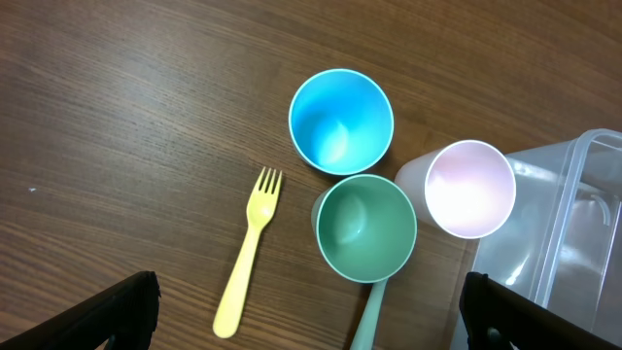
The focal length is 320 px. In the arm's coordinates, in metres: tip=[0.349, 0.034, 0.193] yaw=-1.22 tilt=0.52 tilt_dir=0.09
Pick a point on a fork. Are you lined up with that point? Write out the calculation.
Fork: at (264, 195)
Where the gripper would land: (279, 220)
Offset right in the image ≈ -0.014 m
Offset up in the image ≈ 0.023 m
Image right, in the arm's axes = (cos(yaw), sin(yaw)) = (cos(-1.22), sin(-1.22)) = (0.344, -0.939)
Image up, in the arm's axes = (-sin(yaw), cos(yaw)) = (0.939, 0.344)
Move = offset right × image right + offset up × image up = -0.014 × (0.344, -0.939) + 0.023 × (0.939, 0.344) = (0.017, 0.021) m
Goal = tip + move = (0.349, 0.034) + (0.017, 0.021) = (0.366, 0.055) m
Distance to move = √(0.017² + 0.021²) = 0.027 m
Lined up (within 0.02 m)? 0.027 ≥ 0.02, so no
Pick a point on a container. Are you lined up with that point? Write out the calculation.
Container: at (551, 254)
Where the gripper would land: (279, 220)
Offset right in the image ≈ 0.201 m
Offset up in the image ≈ -0.018 m
Image right, in the arm's axes = (cos(yaw), sin(yaw)) = (cos(-1.22), sin(-1.22)) = (0.344, -0.939)
Image up, in the arm's axes = (-sin(yaw), cos(yaw)) = (0.939, 0.344)
Move = offset right × image right + offset up × image up = 0.201 × (0.344, -0.939) + (-0.018) × (0.939, 0.344) = (0.052, -0.195) m
Goal = tip + move = (0.349, 0.034) + (0.052, -0.195) = (0.401, -0.161) m
Distance to move = √(0.052² + (-0.195)²) = 0.202 m
Lined up (within 0.02 m)? 0.202 ≥ 0.02, so no
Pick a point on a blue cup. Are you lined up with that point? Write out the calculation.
Blue cup: at (340, 108)
Where the gripper would land: (279, 220)
Offset right in the image ≈ 0.053 m
Offset up in the image ≈ 0.103 m
Image right, in the arm's axes = (cos(yaw), sin(yaw)) = (cos(-1.22), sin(-1.22)) = (0.344, -0.939)
Image up, in the arm's axes = (-sin(yaw), cos(yaw)) = (0.939, 0.344)
Move = offset right × image right + offset up × image up = 0.053 × (0.344, -0.939) + 0.103 × (0.939, 0.344) = (0.115, -0.014) m
Goal = tip + move = (0.349, 0.034) + (0.115, -0.014) = (0.464, 0.020) m
Distance to move = √(0.115² + (-0.014)²) = 0.116 m
Lined up (within 0.02 m)? 0.116 ≥ 0.02, so no
